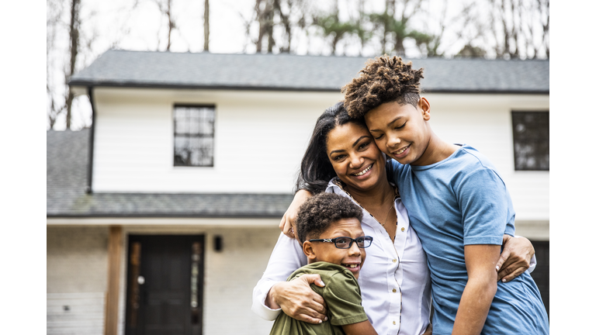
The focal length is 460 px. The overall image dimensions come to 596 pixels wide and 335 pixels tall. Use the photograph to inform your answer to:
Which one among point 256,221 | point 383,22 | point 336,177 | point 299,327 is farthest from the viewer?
point 383,22

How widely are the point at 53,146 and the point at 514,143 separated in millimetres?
11841

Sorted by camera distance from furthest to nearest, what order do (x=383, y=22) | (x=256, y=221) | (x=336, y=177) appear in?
(x=383, y=22) > (x=256, y=221) > (x=336, y=177)

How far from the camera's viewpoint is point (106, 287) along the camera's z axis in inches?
391

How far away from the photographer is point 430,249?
1972 millimetres

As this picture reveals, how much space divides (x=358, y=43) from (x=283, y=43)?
3.17 metres

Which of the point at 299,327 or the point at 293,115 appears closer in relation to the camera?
the point at 299,327

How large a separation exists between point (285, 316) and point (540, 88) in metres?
10.3

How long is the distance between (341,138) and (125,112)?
28.9 ft

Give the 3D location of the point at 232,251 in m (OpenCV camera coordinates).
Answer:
(-1.49, 1.92, 10.36)

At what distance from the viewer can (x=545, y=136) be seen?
34.6ft

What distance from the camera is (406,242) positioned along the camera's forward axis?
202cm

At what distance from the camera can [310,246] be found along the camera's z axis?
2055 mm

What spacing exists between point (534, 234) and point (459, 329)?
32.6ft

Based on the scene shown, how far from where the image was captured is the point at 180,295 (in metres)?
10.2

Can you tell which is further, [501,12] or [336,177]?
[501,12]

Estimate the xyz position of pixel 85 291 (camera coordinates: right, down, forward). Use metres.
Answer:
(-4.69, 2.74, 10.07)

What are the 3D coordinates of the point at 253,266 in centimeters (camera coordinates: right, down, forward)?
(-101, 225, 1034)

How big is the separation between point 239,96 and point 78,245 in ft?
16.1

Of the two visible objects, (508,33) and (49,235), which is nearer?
(49,235)

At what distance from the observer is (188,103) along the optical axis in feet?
32.8

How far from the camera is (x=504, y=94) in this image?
10039mm

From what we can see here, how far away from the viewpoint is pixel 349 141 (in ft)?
6.61
